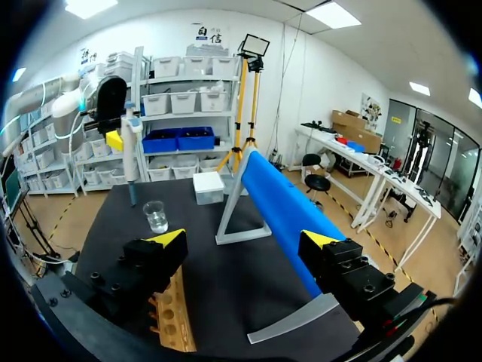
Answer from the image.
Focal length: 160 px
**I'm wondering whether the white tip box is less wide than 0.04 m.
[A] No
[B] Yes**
A

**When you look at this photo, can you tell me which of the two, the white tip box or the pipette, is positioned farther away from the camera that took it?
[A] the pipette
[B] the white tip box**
B

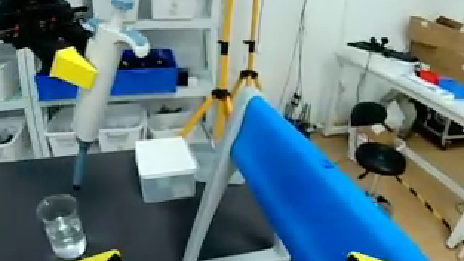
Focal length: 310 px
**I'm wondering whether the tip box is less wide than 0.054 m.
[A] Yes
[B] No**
B

